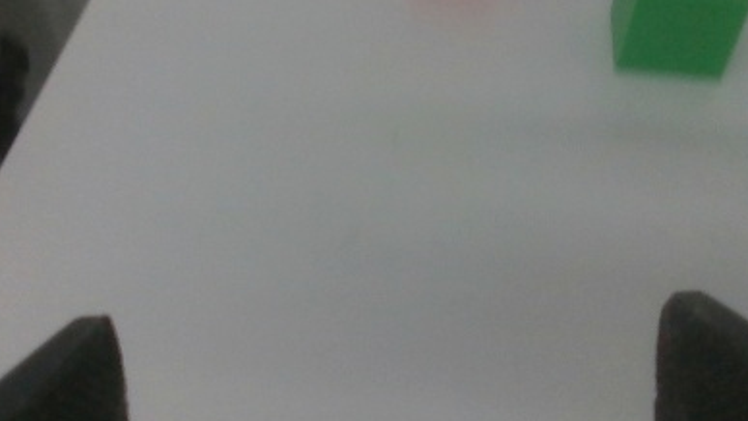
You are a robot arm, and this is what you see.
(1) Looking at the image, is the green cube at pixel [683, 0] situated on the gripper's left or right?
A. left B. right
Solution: B. right
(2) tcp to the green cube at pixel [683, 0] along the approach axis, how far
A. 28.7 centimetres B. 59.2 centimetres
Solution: A. 28.7 centimetres
